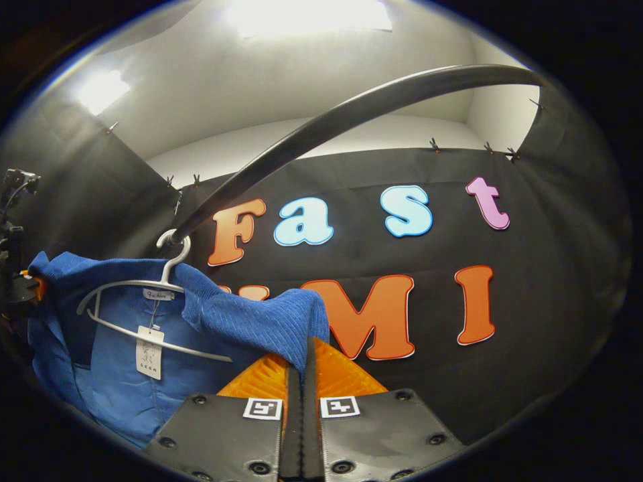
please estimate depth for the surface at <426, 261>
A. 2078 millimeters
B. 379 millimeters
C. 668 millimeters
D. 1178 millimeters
C
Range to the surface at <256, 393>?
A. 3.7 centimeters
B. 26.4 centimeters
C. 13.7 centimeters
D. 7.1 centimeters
D
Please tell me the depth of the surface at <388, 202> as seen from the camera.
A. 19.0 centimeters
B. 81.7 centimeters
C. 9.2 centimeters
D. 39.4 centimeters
B
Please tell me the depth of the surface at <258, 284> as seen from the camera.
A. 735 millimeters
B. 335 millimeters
A
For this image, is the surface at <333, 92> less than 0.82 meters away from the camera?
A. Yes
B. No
B
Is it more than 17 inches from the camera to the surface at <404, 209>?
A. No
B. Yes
B
